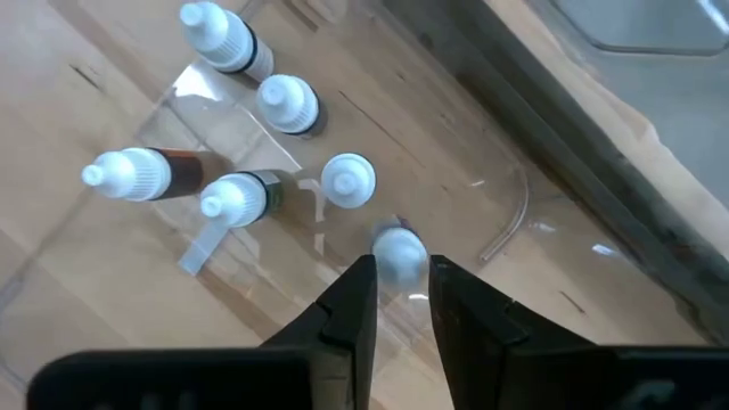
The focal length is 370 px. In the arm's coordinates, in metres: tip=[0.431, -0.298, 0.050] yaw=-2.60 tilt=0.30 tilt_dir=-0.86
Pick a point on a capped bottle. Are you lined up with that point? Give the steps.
Capped bottle: pixel (398, 255)
Where the gripper would land: (405, 262)
Error right in the image ≈ -0.002 m
Error up in the image ≈ 0.002 m
Image right, in the arm's axes = (cos(yaw), sin(yaw)) = (cos(-2.60), sin(-2.60)) = (-0.857, -0.516)
Image up, in the arm's axes = (-sin(yaw), cos(yaw)) = (0.516, -0.857)
Move = error right × image right + error up × image up = -0.002 × (-0.857, -0.516) + 0.002 × (0.516, -0.857) = (0.003, -0.001) m
Goal = tip + move = (0.431, -0.298) + (0.003, -0.001) = (0.434, -0.299) m
Distance to move = √(0.003² + (-0.001)²) = 0.003 m
Lined up (within 0.02 m)? 0.003 < 0.02, so yes
